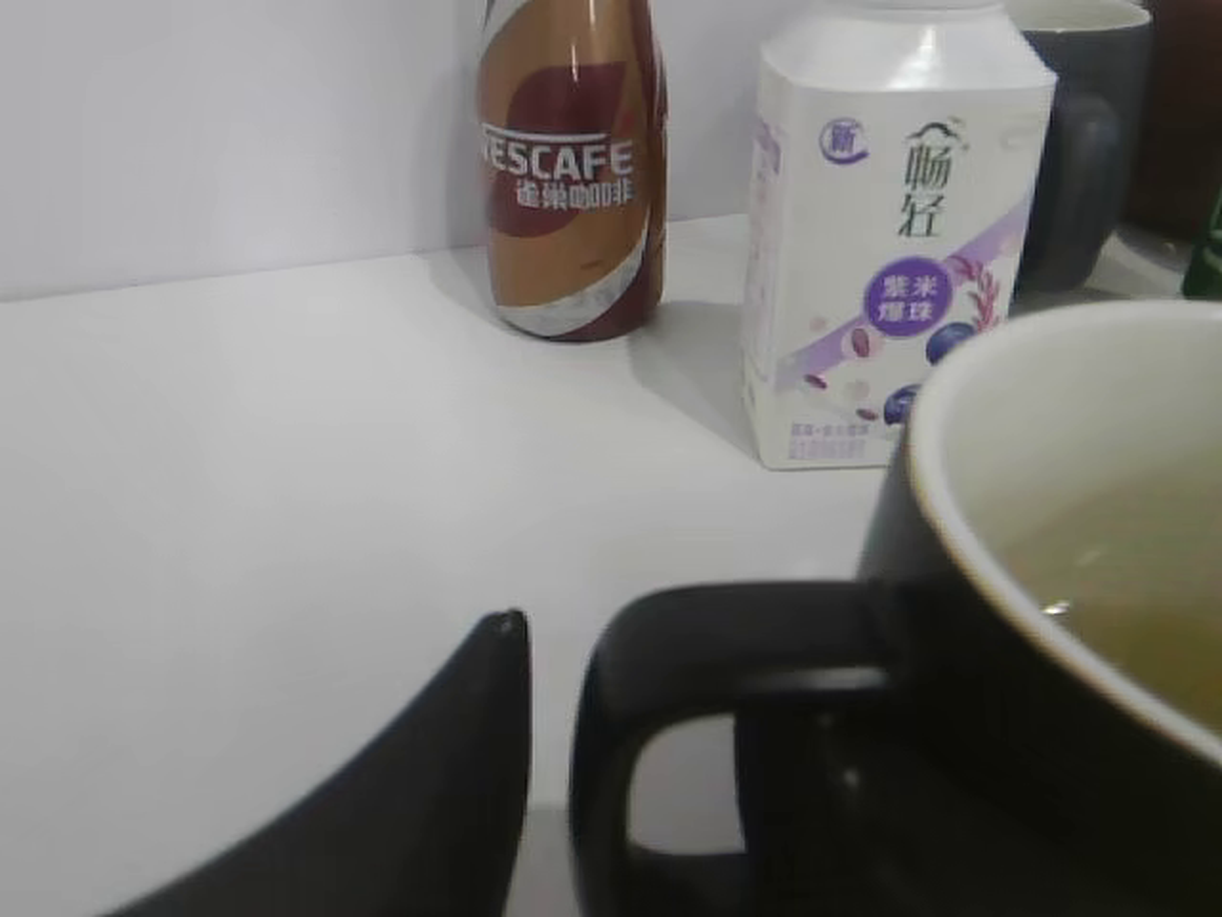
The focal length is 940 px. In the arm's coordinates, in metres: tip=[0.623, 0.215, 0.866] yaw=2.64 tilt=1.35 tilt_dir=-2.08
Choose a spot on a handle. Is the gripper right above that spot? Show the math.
Handle: at (707, 707)
Where the gripper would land: (619, 879)
Offset right in the picture ≈ 0.006 m
Offset up in the picture ≈ -0.022 m (measured parallel to the ground, though from here the point appears above the landing spot)
Picture right, in the arm's axes = (cos(yaw), sin(yaw)) = (cos(2.64), sin(2.64)) = (-0.877, 0.481)
Picture up, in the arm's axes = (-sin(yaw), cos(yaw)) = (-0.481, -0.877)
Move = offset right · picture right + offset up · picture up = 0.006 · (-0.877, 0.481) + (-0.022) · (-0.481, -0.877) = (0.005, 0.022) m
New position = tip + move = (0.623, 0.215) + (0.005, 0.022) = (0.628, 0.237) m
Length of the move = √(0.005² + 0.022²) = 0.023 m
Lined up (within 0.02 m)? 0.023 ≥ 0.02, so no
